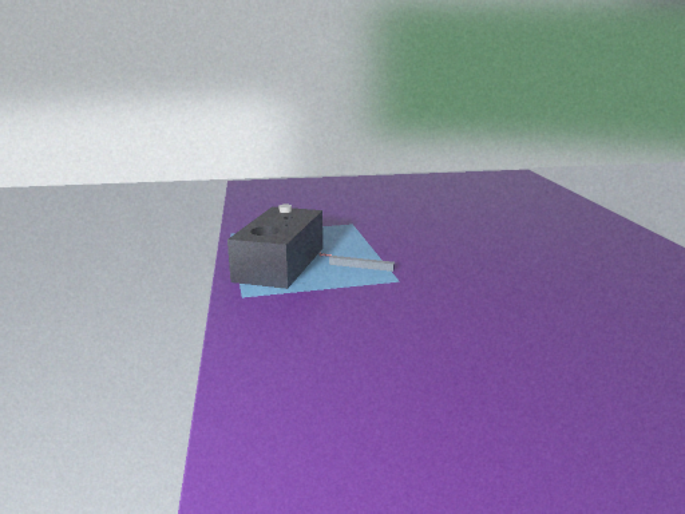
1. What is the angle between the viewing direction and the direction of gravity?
69°
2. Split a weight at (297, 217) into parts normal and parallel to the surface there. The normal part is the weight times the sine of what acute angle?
90°
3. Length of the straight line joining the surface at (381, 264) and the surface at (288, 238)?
17 cm
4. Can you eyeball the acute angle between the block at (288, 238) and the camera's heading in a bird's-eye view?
15°
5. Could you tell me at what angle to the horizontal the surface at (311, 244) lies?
90°
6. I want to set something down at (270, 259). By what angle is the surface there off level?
90°
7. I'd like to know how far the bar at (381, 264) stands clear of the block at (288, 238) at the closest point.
3 cm
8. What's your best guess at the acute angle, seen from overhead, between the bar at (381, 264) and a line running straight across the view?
16°
